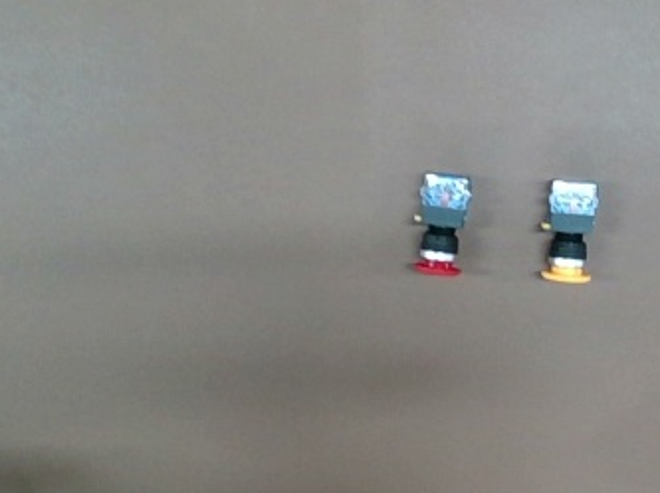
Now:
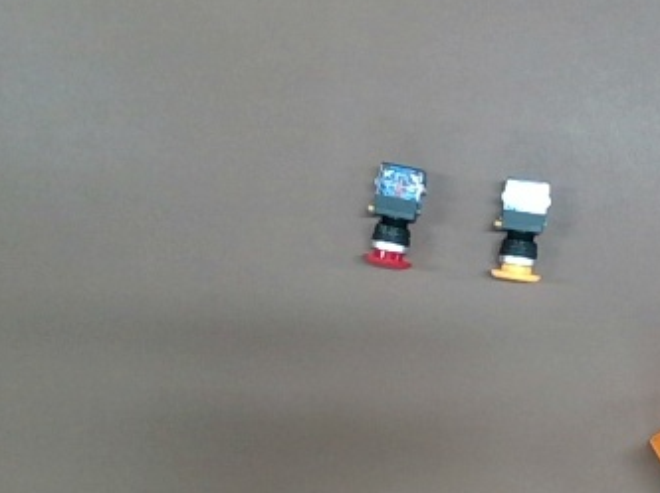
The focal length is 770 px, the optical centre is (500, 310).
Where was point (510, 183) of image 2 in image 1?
[556, 184]
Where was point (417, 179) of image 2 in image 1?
[462, 186]
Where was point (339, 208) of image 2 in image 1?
[385, 218]
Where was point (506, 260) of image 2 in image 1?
[556, 262]
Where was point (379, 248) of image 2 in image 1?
[428, 258]
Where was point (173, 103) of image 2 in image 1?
[212, 123]
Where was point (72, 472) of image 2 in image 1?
[145, 486]
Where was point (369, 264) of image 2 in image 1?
[418, 272]
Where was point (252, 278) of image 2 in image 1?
[304, 291]
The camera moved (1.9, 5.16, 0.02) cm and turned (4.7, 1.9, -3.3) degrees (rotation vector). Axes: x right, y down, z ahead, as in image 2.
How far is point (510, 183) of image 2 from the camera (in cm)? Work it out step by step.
In image 1: (556, 184)
Lens distortion: small
Without the rotation = (556, 184) rotated by (-4.7, -1.9, 3.3) degrees = (535, 251)
Parallax in y = 251 − 183 = 68 px
Pixels from centre = 251 − 310 = -59 px
Depth = (focal length × move down − pixels from centre × move ahead) ÷ parallax = (770 × 5.16 − (-59) × 0.02) ÷ 68 = (3973.2 − (-1.18)) ÷ 68 = 3974.38 ÷ 68 = 58.4 cm
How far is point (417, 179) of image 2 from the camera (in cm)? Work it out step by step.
In image 1: (462, 186)
Lens distortion: small
Without the rotation = (462, 186) rotated by (-4.7, -1.9, 3.3) degrees = (442, 247)
Parallax in y = 247 − 179 = 68 px
Pixels from centre = 247 − 310 = -63 px
Depth = (focal length × move down − pixels from centre × move ahead) ÷ parallax = (770 × 5.16 − (-63) × 0.02) ÷ 68 = (3973.2 − (-1.26)) ÷ 68 = 3974.46 ÷ 68 = 58.4 cm
